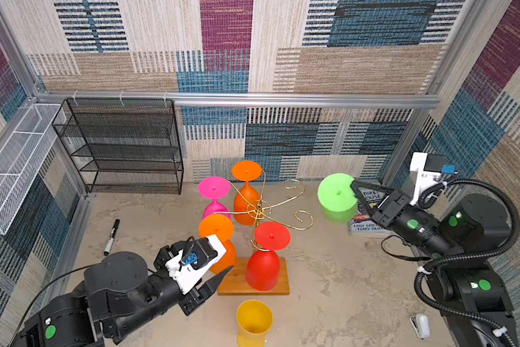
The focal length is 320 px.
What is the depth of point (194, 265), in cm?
40.5
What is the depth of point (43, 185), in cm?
101.4
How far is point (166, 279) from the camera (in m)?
0.453
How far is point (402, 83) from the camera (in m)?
0.971
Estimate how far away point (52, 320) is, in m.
0.385
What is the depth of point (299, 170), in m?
1.245
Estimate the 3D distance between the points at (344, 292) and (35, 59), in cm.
111.5
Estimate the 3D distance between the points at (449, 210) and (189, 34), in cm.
89.4
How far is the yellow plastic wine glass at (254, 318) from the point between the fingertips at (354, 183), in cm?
41.1
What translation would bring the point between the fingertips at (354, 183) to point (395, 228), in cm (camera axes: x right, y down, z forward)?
4.6, 8.2, -5.9
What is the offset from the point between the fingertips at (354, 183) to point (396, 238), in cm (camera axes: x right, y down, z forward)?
5.6, 10.1, -4.5
